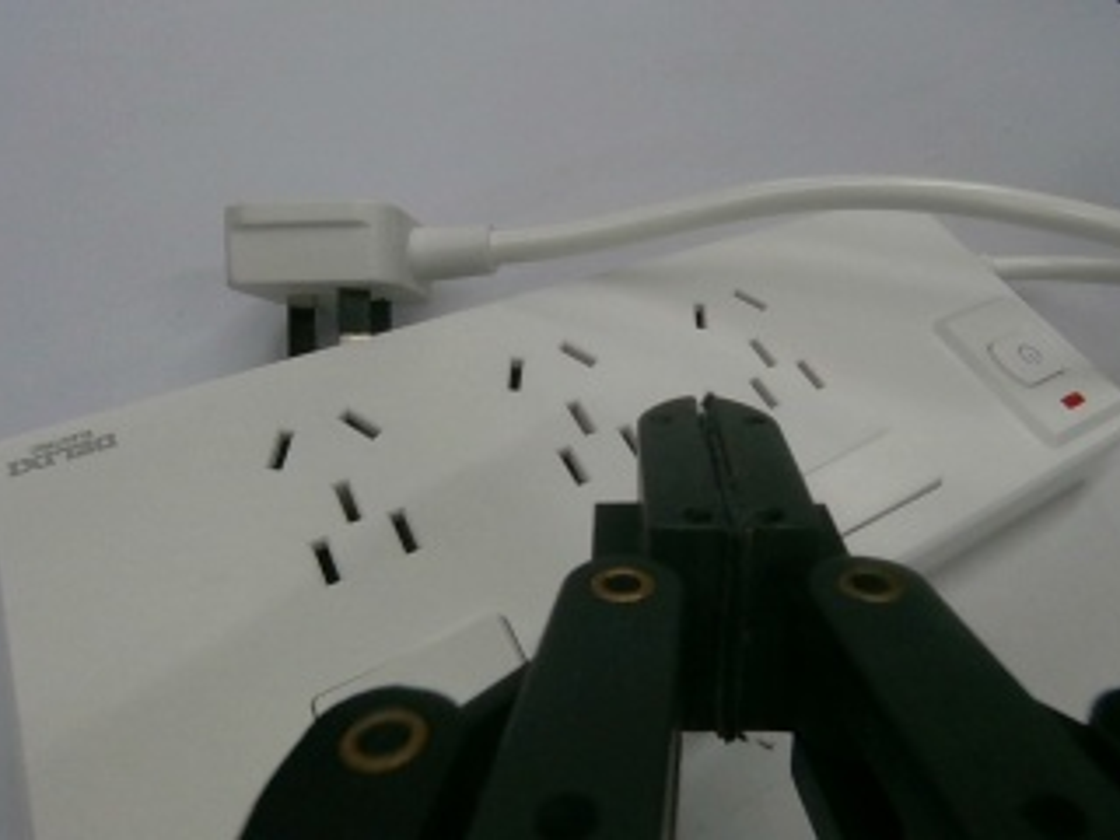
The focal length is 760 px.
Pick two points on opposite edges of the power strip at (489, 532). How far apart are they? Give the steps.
Physical size ~ 20.8 cm
Edge pixels: (15, 667), (1086, 364)
Size in pixels = sqrt((1086 - 15)**2 + (667 - 364)**2) = 1113 px
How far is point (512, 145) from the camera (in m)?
0.232
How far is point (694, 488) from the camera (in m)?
0.084
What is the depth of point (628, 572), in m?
0.073
